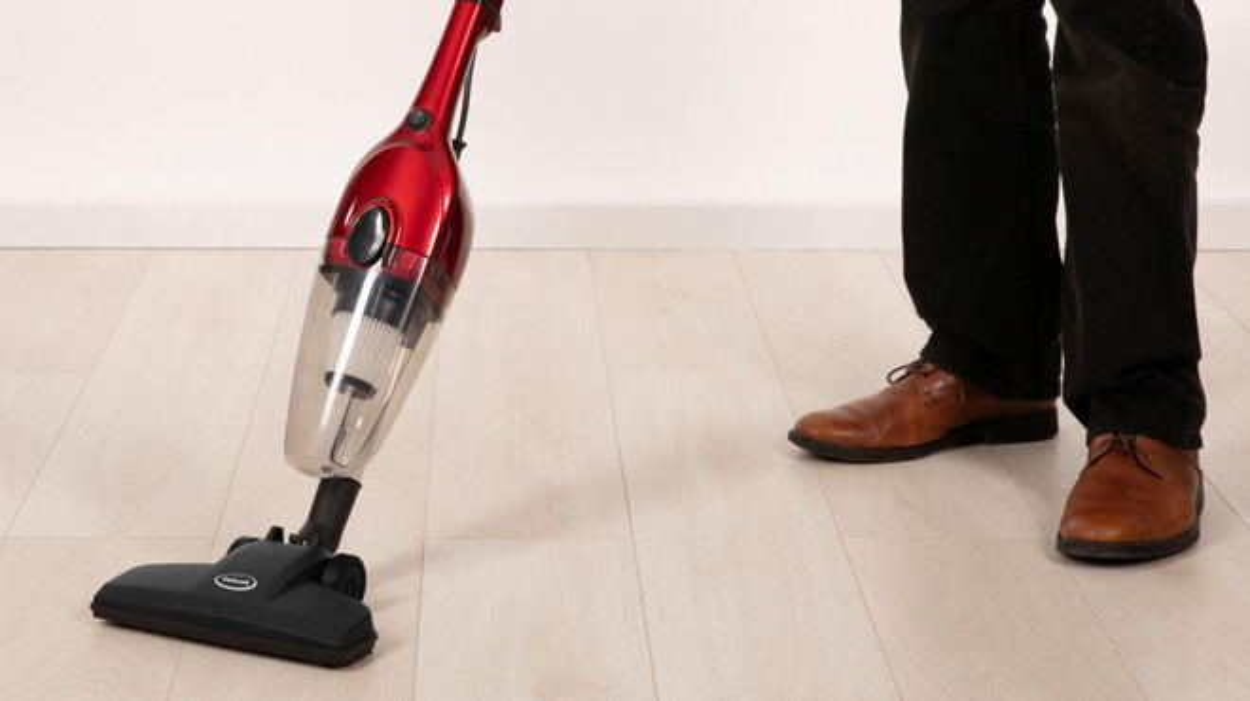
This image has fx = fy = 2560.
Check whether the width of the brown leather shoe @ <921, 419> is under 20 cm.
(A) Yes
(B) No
A
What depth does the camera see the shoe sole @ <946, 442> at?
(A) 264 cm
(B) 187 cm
A
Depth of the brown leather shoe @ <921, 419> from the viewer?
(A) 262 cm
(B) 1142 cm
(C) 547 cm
A
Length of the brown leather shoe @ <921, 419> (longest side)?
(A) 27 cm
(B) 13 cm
A
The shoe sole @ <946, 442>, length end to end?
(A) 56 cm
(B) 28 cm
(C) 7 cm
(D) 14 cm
B
